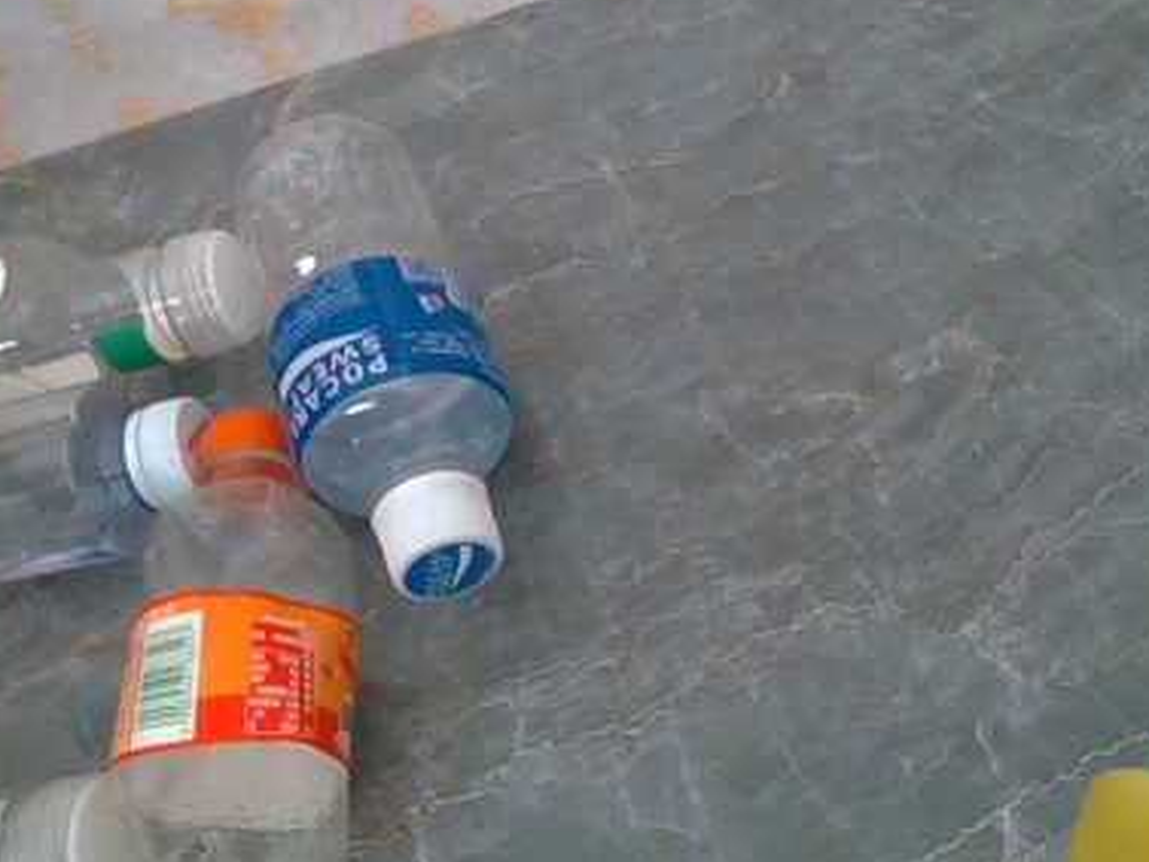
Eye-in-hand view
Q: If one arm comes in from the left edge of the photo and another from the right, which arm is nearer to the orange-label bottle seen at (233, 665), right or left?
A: Left
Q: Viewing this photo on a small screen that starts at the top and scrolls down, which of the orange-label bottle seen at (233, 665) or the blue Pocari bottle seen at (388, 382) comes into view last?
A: The orange-label bottle
